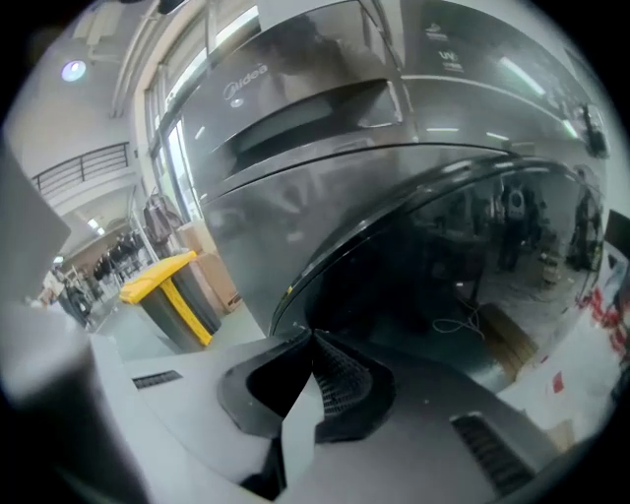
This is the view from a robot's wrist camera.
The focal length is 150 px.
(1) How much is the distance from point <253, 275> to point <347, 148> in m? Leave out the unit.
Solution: 0.150
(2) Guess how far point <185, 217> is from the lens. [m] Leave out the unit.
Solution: 2.129
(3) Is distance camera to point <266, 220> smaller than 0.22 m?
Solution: Yes.
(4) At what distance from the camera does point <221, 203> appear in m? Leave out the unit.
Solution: 0.129
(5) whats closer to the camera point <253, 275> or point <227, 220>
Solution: point <227, 220>
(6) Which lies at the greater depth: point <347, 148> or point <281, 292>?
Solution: point <281, 292>
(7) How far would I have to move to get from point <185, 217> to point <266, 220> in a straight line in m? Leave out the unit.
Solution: 3.124
